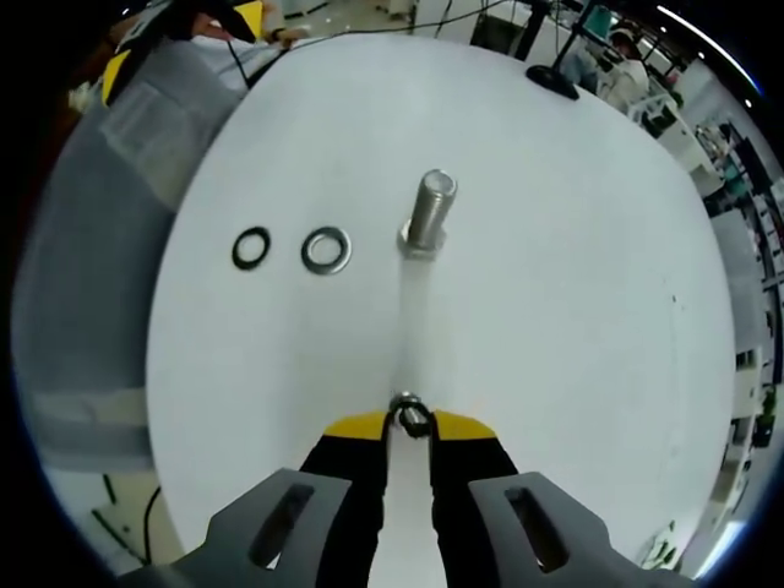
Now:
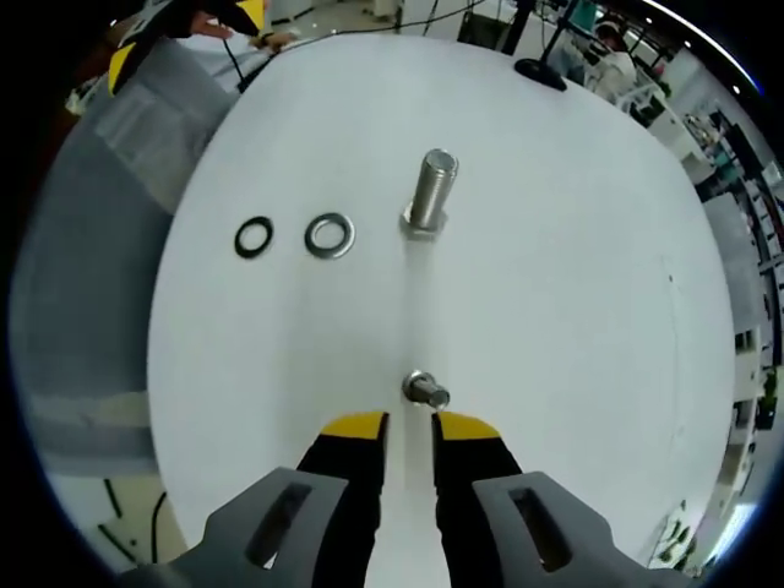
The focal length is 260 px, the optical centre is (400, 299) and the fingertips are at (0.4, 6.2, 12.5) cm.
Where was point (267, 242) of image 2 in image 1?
[264, 254]
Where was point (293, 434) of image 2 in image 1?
[292, 438]
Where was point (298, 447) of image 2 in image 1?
[299, 449]
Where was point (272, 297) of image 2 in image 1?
[268, 310]
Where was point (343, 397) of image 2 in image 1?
[338, 407]
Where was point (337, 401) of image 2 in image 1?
[332, 410]
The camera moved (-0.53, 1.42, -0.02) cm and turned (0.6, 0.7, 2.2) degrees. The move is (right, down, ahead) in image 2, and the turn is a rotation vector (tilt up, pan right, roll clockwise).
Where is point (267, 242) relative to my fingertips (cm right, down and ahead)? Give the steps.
In image 1: (264, 254)
Lens distortion: too large to triangulate
Estimated depth ~ 16.7 cm
Right of the camera ~ -9.6 cm
Down from the camera ~ -4.1 cm
Offset = (right, down, depth) - fingertips = (-9.6, -4.1, 16.7) - (0.4, 6.2, 12.5) = (-10.0, -10.3, 4.2) cm
Between the fingers? no
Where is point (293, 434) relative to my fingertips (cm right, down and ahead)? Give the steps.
In image 1: (292, 438)
Lens distortion: too large to triangulate
Estimated depth ~ 14.0 cm
Right of the camera ~ -6.9 cm
Down from the camera ~ 8.7 cm
Offset = (right, down, depth) - fingertips = (-6.9, 8.7, 14.0) - (0.4, 6.2, 12.5) = (-7.3, 2.5, 1.5) cm
Between the fingers? no
